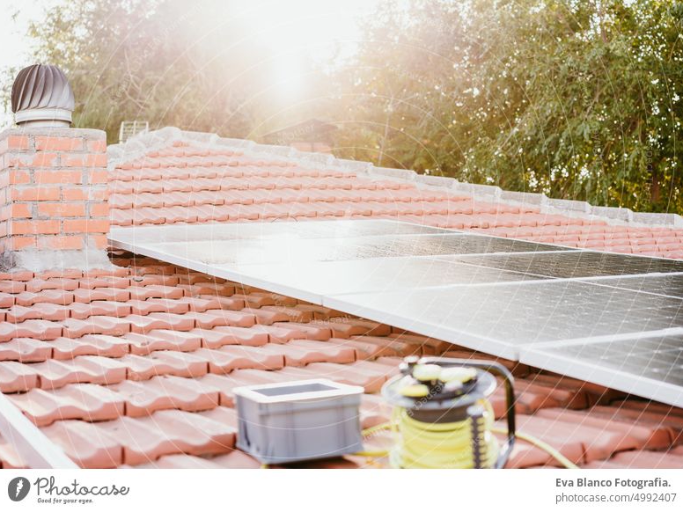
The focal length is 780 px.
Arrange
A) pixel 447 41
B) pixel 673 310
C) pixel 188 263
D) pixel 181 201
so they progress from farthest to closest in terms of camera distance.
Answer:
pixel 447 41 > pixel 181 201 > pixel 188 263 > pixel 673 310

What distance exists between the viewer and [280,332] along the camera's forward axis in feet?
11.3

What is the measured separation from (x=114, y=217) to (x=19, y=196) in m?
1.17

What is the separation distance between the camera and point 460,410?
2015 mm

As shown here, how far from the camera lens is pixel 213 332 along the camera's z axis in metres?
3.47

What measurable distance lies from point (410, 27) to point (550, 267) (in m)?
8.93

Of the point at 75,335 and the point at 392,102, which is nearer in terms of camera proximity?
the point at 75,335

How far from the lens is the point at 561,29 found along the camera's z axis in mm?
16339

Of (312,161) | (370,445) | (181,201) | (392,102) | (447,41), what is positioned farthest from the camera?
(447,41)

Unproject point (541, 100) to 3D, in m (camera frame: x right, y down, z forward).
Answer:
(4.02, -3.12, 15.72)

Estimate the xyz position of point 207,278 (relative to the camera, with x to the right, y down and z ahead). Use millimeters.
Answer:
(-790, 132, 4606)

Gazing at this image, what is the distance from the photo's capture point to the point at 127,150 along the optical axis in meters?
7.89

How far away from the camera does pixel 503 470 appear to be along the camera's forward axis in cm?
219

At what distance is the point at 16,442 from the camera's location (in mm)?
2202

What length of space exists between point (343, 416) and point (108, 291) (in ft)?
7.88

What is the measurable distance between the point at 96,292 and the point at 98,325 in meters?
0.67

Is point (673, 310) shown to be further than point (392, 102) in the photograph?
No

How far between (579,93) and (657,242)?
8.49 metres

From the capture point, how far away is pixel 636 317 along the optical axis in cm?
275

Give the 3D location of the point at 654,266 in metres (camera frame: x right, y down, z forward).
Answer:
(1.74, 0.06, 4.35)

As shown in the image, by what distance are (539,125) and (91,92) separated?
29.8 feet

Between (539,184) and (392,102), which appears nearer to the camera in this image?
(392,102)

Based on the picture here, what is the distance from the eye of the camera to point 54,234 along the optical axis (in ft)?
15.2
